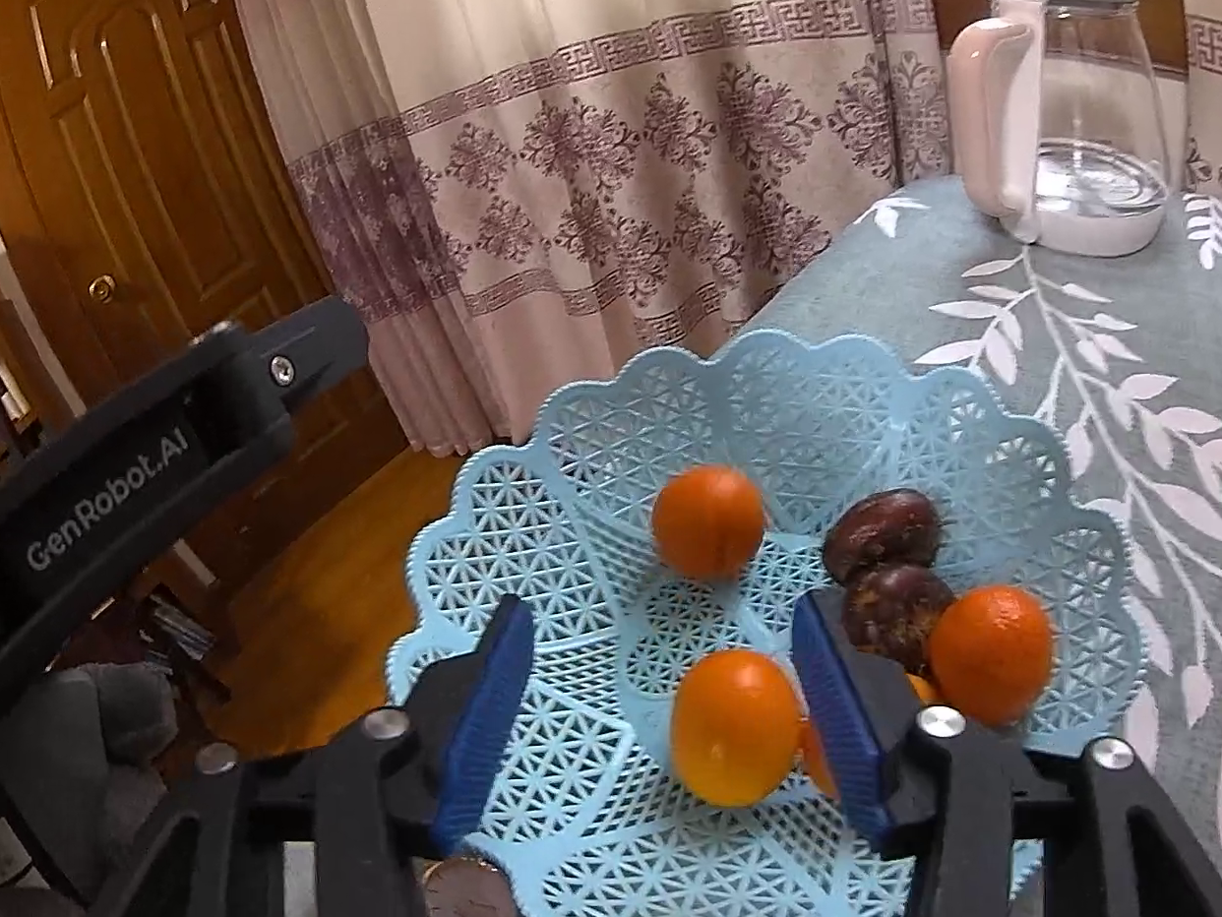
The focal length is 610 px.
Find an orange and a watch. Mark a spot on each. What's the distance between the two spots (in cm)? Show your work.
Orange: pixel (708, 520), depth ≈ 20.3 cm
Watch: pixel (469, 899), depth ≈ 14.0 cm
Gap in the image plane ≈ 13.5 cm
Depth gap = 20.3 - 14.0 = 6.3 cm
Total distance = sqrt(gap in the image plane^2 + depth gap^2) = sqrt(13.5^2 + 6.3^2) = 14.9 cm
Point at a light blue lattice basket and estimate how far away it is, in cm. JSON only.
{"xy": [767, 432], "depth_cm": 24.0}
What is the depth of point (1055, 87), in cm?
28.4
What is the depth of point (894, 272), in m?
0.35
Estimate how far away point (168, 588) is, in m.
1.13
